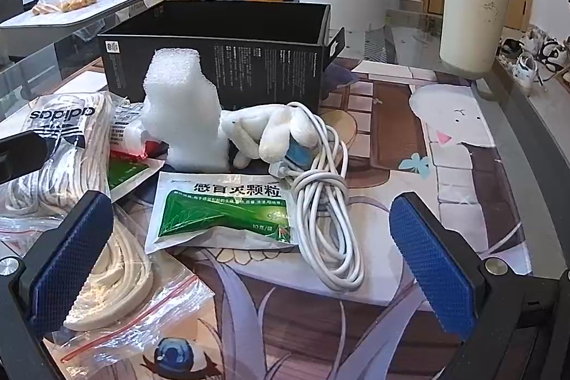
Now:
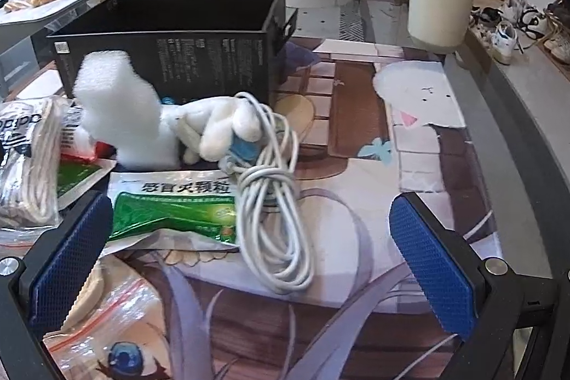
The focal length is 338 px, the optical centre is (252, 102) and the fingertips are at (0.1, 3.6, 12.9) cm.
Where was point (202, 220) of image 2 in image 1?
[257, 220]
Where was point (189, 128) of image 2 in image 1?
[244, 132]
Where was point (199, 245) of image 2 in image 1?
[252, 244]
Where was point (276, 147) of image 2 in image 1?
[328, 154]
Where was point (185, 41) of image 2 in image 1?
[242, 49]
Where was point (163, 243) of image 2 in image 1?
[216, 241]
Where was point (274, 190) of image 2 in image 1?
[326, 194]
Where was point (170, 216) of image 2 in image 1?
[226, 214]
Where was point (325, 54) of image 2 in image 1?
[363, 74]
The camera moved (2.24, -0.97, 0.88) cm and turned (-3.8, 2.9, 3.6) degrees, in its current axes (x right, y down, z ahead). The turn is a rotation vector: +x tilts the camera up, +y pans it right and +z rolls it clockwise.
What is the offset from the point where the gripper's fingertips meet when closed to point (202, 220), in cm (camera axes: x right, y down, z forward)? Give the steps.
Match in image 1: (257, 220)
Lens distortion: small
With the camera's turn undone = (257, 220) rotated by (3.8, -2.9, -3.6) degrees = (247, 195)
Disparity in x = 247 - 202 = 45 px
Pixels from centre = 247 - 252 = -5 px
Depth = (focal length · move right - pixels from centre · move ahead) / disparity = (338 · 2.24 - (-5) · 0.88) / 45 = (757.12 - (-4.4)) / 45 = 761.52 / 45 = 16.9 cm
Right of the camera ≈ -2.6 cm
Down from the camera ≈ 6.3 cm
Offset = (right, down, depth) - fingertips = (-2.6, 6.3, 16.9) - (0.1, 3.6, 12.9) = (-2.7, 2.7, 4.0) cm
Between the fingers? no
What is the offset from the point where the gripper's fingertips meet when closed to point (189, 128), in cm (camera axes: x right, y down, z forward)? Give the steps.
Match in image 1: (244, 132)
Lens distortion: small
With the camera's turn undone = (244, 132) rotated by (3.8, -2.9, -3.6) degrees = (228, 111)
Disparity in x = 228 - 189 = 39 px
Pixels from centre = 228 - 252 = -24 px
Depth = (focal length · move right - pixels from centre · move ahead) / disparity = (338 · 2.24 - (-24) · 0.88) / 39 = (757.12 - (-21.12)) / 39 = 778.24 / 39 = 20.0 cm
Right of the camera = (x - centre x) · depth / focal length = (189 - 252) · 20.0 / 338 = -3.7 cm
Down from the camera = (y - centre y) · depth / focal length = (128 - 102) · 20.0 / 338 = 1.5 cm
Offset = (right, down, depth) - fingertips = (-3.7, 1.5, 20.0) - (0.1, 3.6, 12.9) = (-3.8, -2.1, 7.1) cm
Between the fingers? no
